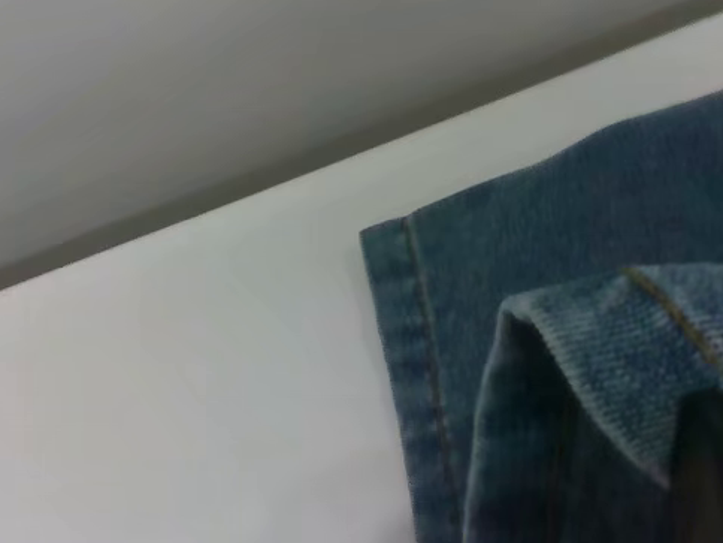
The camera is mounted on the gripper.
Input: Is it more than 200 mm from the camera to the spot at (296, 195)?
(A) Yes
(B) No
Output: (A) Yes
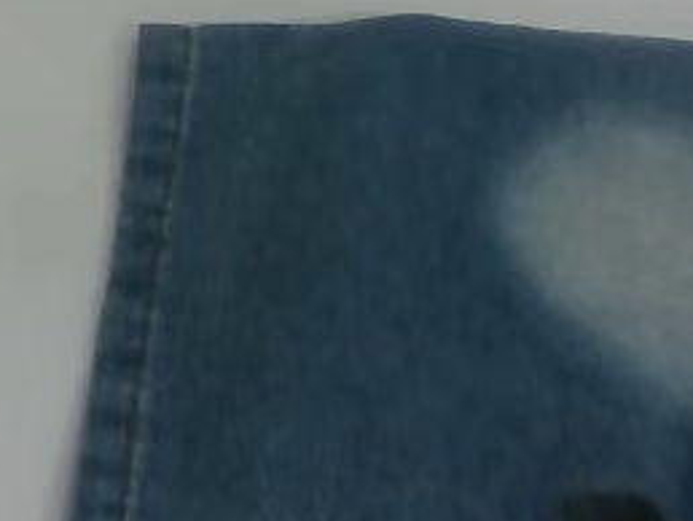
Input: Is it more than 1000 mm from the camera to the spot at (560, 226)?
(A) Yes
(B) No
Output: (B) No
